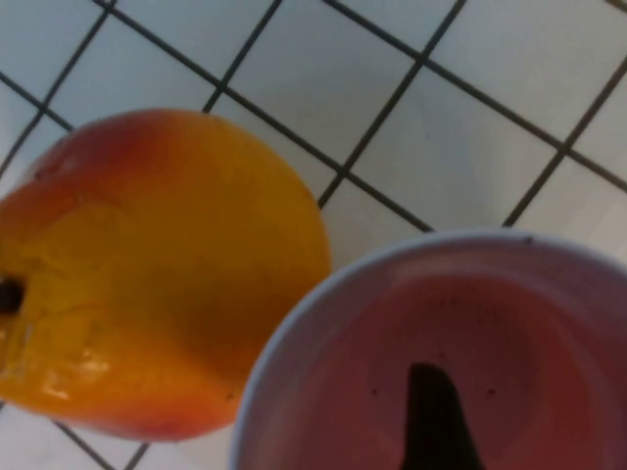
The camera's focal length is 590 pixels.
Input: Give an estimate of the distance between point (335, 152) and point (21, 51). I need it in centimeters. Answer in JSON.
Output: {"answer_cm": 14.5}
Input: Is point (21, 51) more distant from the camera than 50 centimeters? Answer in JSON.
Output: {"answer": false}
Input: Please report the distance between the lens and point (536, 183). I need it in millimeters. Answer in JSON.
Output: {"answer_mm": 211}
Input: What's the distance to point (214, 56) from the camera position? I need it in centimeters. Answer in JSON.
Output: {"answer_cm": 23.9}
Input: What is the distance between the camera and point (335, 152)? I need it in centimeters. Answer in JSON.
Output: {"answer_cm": 22.8}
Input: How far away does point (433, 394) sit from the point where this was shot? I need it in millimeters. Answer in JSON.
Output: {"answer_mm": 98}
